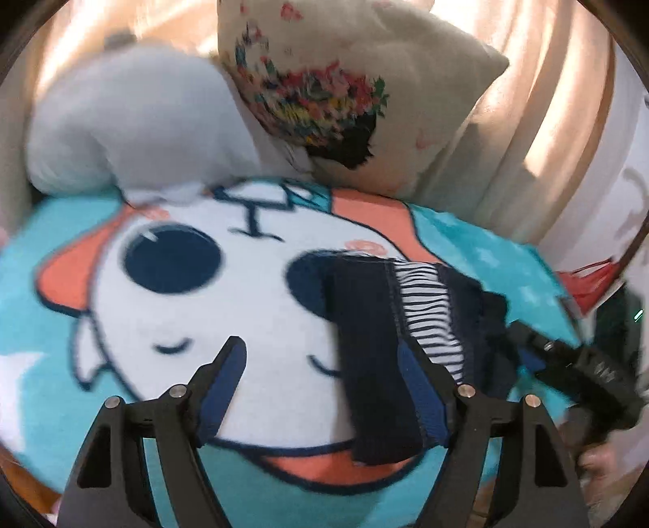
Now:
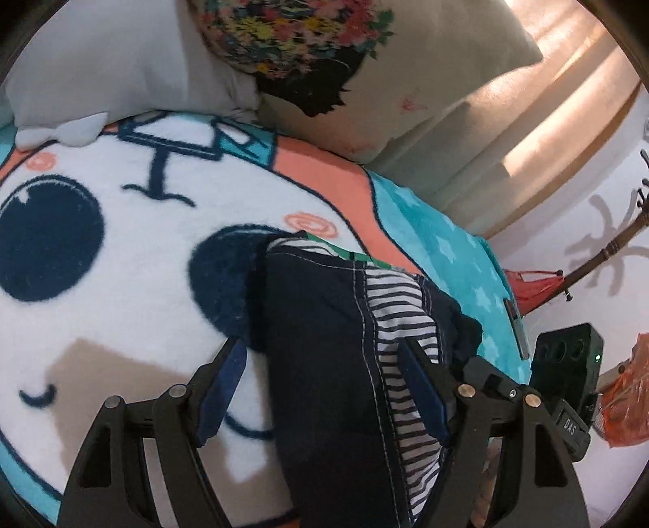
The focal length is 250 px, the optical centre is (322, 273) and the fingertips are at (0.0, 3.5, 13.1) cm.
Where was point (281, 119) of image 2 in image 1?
[331, 175]
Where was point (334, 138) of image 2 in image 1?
[375, 183]
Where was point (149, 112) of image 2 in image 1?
[234, 180]
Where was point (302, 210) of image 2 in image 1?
[357, 238]
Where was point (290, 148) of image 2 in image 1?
[343, 196]
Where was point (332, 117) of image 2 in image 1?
[367, 166]
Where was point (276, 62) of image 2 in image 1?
[317, 134]
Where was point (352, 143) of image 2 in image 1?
[390, 184]
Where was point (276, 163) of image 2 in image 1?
[334, 208]
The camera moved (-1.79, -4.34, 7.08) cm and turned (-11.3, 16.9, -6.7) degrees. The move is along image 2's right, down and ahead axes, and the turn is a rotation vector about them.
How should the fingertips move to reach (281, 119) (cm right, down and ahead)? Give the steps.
In image 1: (331, 175)
Lens distortion: too large to triangulate
Depth ≈ 23.5 cm
Right of the camera ≈ -4.5 cm
Down from the camera ≈ -16.9 cm
From the fingertips = (right, down, depth) − fingertips = (-4.5, -16.9, 23.5) − (0.0, 3.5, 13.1) = (-4.5, -20.4, 10.4) cm
Is that point where the fingertips would close? no
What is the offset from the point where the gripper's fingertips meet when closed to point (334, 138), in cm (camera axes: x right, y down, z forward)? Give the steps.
In image 1: (375, 183)
Lens distortion: too large to triangulate
Depth ≈ 26.4 cm
Right of the camera ≈ 1.4 cm
Down from the camera ≈ -15.8 cm
From the fingertips = (right, down, depth) − fingertips = (1.4, -15.8, 26.4) − (0.0, 3.5, 13.1) = (1.4, -19.3, 13.3) cm
Is that point where the fingertips would close? no
